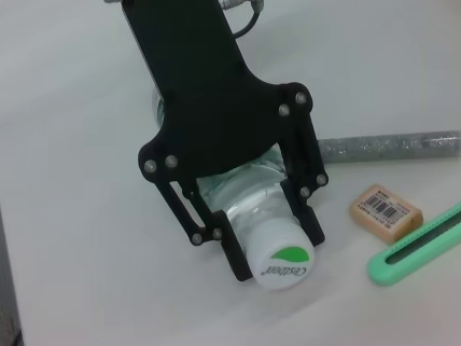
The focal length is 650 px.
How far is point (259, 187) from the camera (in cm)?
32.8
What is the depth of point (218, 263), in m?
0.366
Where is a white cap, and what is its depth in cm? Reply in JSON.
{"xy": [279, 253], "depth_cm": 30.4}
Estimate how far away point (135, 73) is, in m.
0.553
